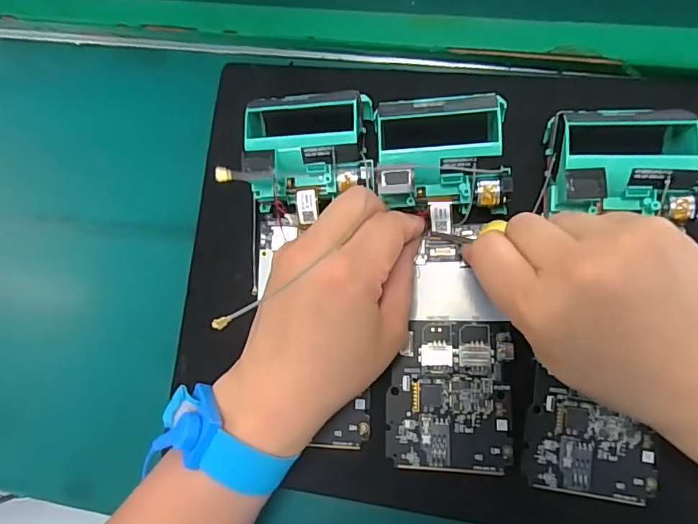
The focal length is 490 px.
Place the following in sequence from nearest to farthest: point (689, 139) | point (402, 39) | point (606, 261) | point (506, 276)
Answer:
1. point (606, 261)
2. point (506, 276)
3. point (689, 139)
4. point (402, 39)

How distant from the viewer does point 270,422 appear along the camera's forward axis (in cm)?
21.7

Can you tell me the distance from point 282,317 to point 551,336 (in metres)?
0.112

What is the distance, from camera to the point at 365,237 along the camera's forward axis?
0.221 metres

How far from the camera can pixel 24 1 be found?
12.39 inches

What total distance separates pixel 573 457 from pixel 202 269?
0.757ft

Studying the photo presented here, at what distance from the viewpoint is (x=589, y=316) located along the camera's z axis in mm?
184

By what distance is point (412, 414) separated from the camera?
0.856 ft

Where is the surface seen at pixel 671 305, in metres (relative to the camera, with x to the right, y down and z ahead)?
(0.123, 0.017, 0.185)

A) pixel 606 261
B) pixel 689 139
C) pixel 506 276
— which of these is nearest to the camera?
pixel 606 261

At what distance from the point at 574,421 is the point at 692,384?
0.252ft

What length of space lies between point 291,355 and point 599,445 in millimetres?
168

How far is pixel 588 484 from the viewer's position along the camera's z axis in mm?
248

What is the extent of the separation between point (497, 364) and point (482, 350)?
1.0 cm

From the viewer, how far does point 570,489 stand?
9.83 inches

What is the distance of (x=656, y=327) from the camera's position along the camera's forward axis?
18.5 cm

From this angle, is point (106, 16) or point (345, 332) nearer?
point (345, 332)

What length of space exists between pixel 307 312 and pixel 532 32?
0.202 m

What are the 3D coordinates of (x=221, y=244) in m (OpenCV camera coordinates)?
(-0.078, -0.011, 0.296)

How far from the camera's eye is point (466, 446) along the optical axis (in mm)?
253

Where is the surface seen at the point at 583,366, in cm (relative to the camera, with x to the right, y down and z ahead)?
(9.5, 4.2, 19.6)

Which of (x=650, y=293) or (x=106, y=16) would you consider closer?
(x=650, y=293)
